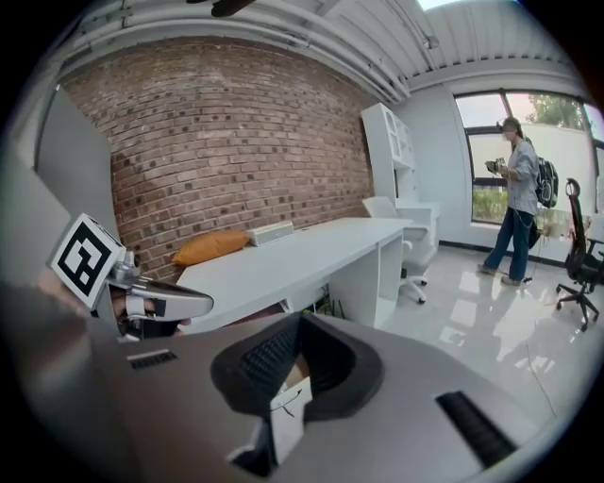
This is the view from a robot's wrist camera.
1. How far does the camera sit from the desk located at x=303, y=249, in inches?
22.5
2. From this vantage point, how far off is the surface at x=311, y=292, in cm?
109.9
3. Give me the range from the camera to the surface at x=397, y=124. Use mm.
1294
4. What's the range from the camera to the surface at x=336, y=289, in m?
1.030
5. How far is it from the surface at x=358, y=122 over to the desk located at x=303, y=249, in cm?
170.4
